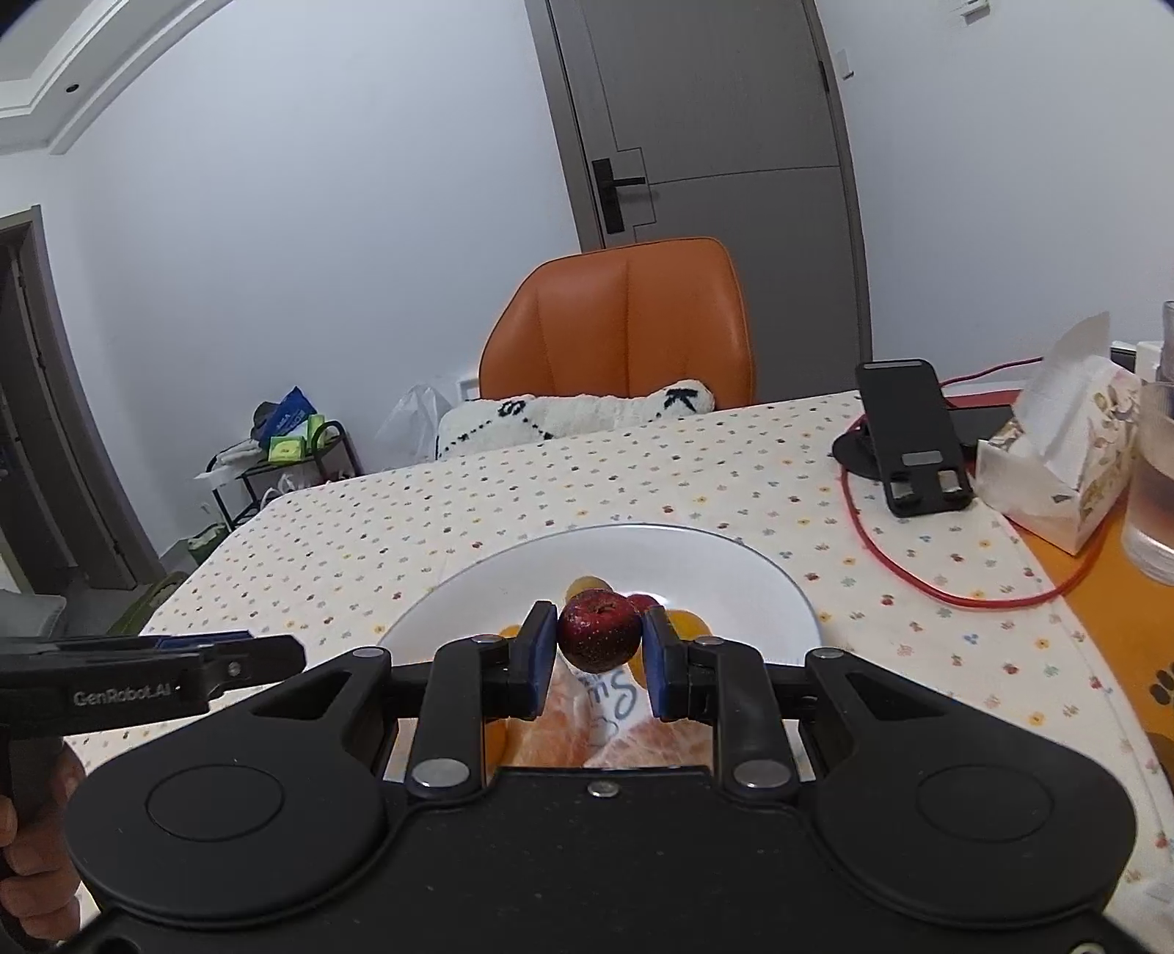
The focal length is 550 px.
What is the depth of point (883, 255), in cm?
136.7
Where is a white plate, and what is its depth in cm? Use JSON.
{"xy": [748, 601], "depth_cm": 24.4}
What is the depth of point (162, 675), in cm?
11.6
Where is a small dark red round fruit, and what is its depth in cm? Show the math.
Position in the image: (601, 624)
Endpoints: (599, 589), (599, 672)
Size in the image = 672 - 589 = 83 px
Real size ≈ 2.1 cm
Depth = focal length × real size / size in the image = 550 × 2.1 / 83 = 13.9 cm
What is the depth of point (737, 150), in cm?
140.6
